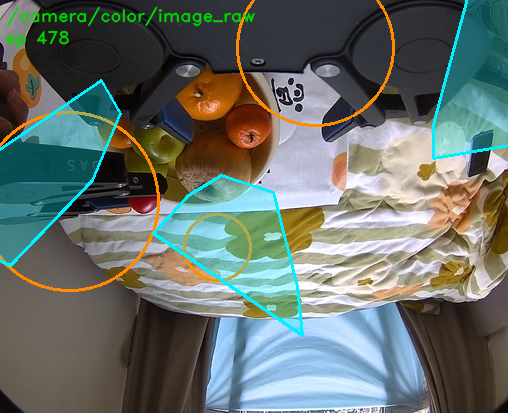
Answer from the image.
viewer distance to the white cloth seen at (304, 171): 277 mm
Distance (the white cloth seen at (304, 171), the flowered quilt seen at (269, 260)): 530 mm
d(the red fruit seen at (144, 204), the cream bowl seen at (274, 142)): 129 mm
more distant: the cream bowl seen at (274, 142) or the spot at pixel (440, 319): the spot at pixel (440, 319)
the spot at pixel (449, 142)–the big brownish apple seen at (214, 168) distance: 527 mm
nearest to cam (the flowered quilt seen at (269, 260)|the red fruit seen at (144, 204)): the red fruit
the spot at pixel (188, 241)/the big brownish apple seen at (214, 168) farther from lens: the spot at pixel (188, 241)
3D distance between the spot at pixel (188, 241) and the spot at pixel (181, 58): 704 mm
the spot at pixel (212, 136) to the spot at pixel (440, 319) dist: 1667 mm
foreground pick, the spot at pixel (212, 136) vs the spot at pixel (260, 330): the spot at pixel (212, 136)
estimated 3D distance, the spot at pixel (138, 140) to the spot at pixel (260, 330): 1495 mm
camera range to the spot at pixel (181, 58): 58 mm
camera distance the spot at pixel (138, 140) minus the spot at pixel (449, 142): -230 mm
